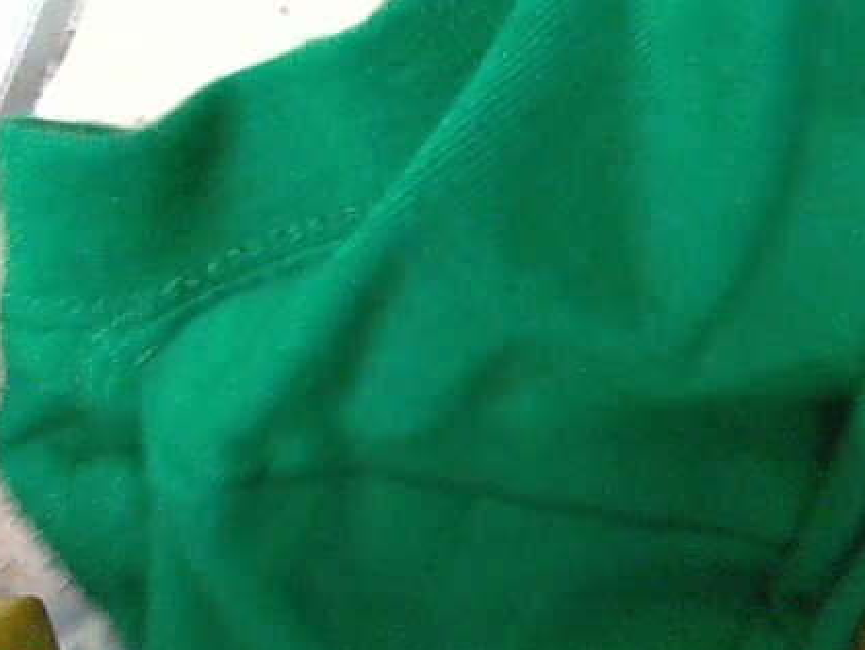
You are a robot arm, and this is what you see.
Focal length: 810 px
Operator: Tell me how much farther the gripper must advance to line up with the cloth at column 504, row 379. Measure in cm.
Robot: 0.6 centimeters.
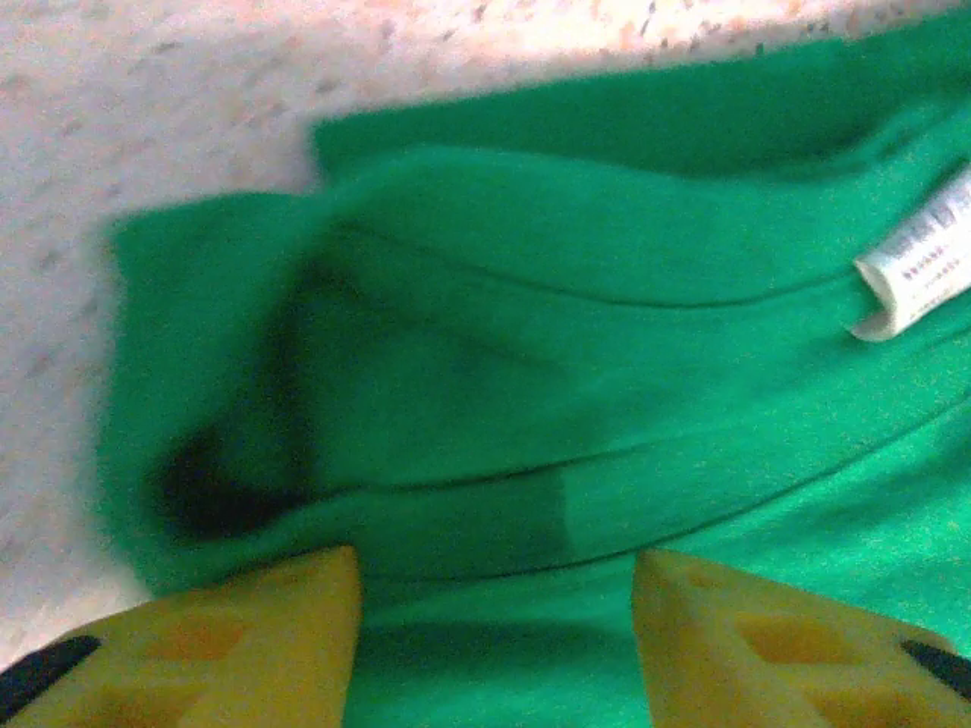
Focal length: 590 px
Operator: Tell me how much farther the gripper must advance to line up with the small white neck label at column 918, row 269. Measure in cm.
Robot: 3.2 centimeters.
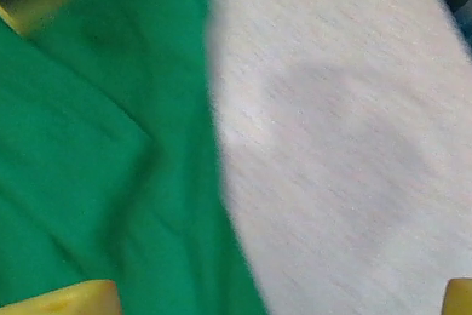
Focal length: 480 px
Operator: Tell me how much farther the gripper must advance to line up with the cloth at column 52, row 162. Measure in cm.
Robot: 17.0 centimeters.
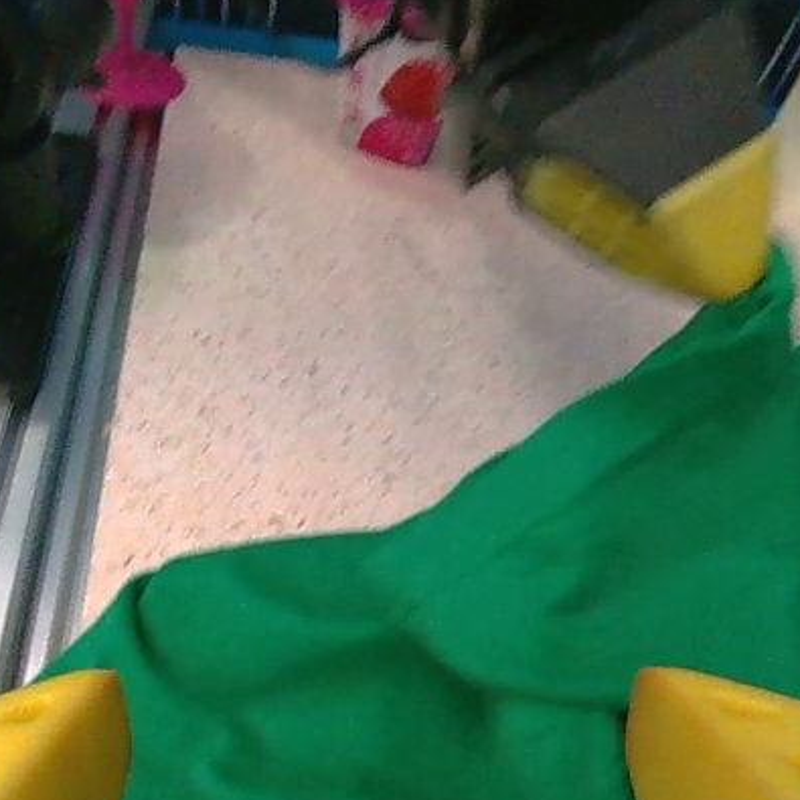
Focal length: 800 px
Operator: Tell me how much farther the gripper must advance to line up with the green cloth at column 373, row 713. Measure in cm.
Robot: 12.0 centimeters.
